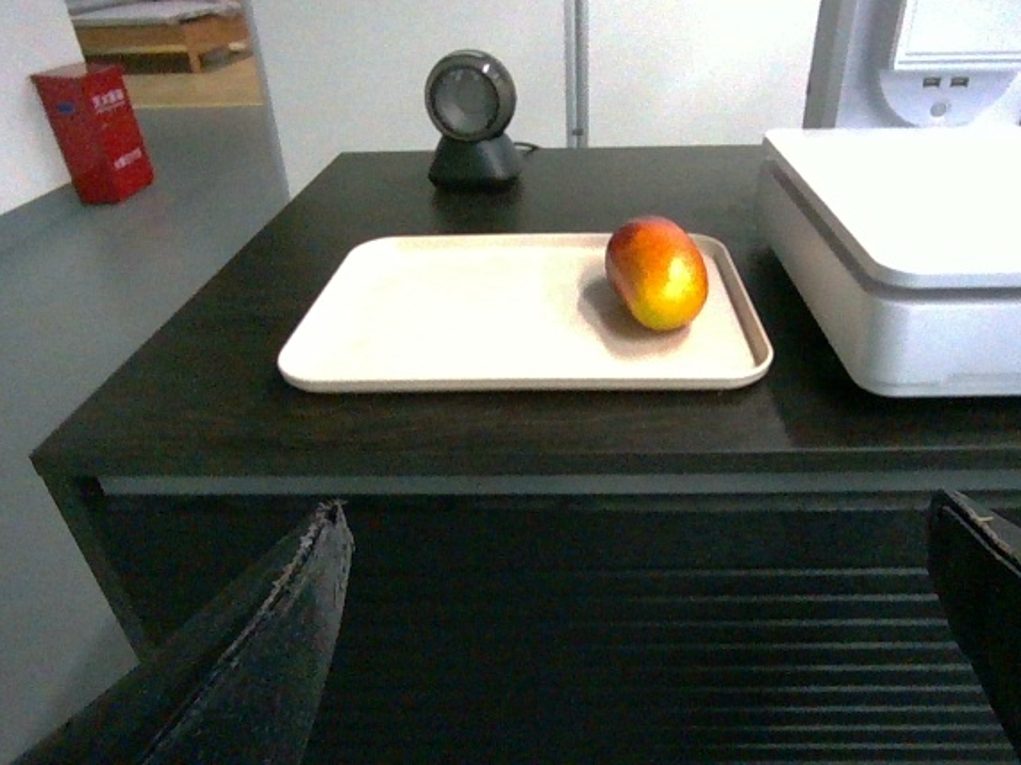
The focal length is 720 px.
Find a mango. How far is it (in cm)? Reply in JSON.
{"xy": [654, 264], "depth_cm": 45.7}
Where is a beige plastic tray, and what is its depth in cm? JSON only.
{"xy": [420, 311], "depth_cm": 51.1}
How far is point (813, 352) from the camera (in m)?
0.451
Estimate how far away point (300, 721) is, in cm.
7.5
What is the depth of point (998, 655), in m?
0.079
